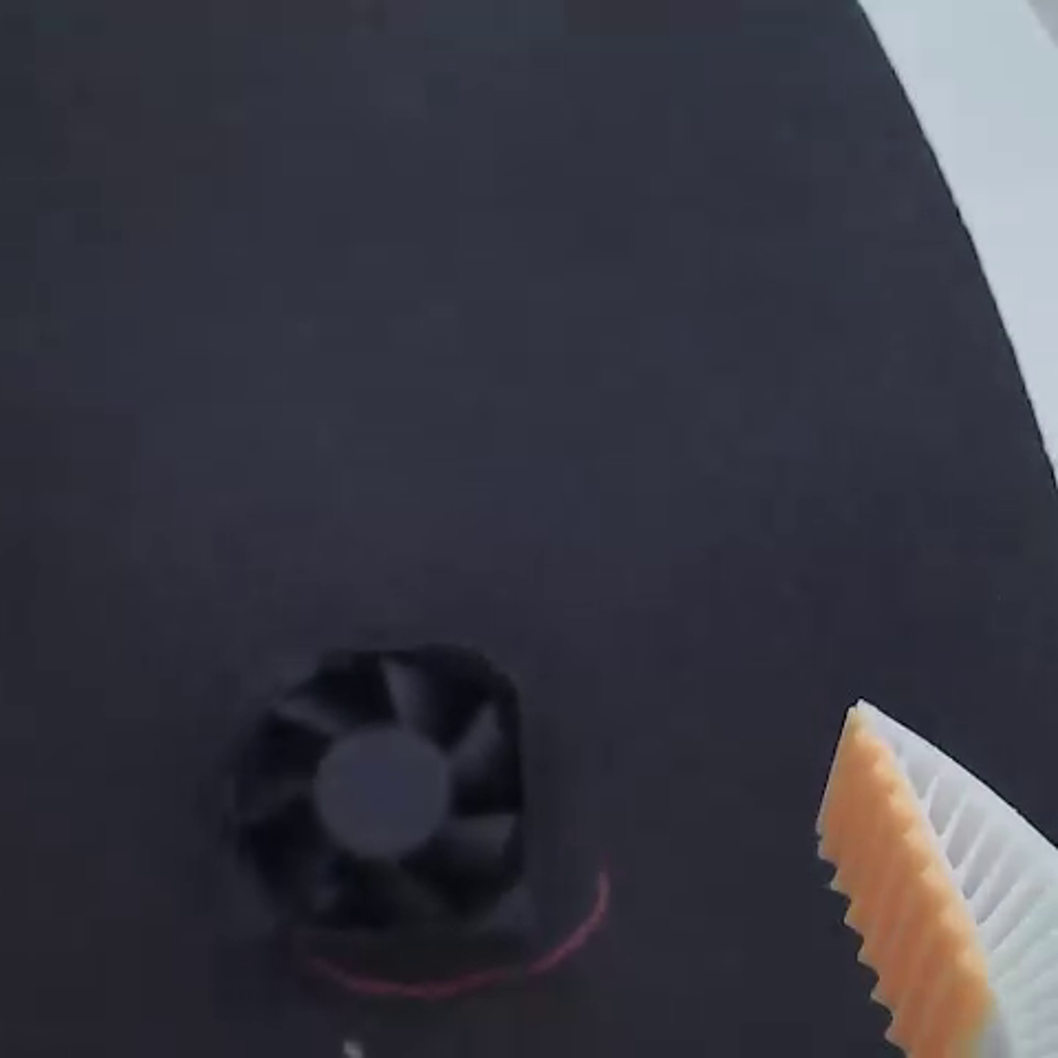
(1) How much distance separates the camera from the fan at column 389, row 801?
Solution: 369 mm.
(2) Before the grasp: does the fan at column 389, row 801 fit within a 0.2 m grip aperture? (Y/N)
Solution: Y.
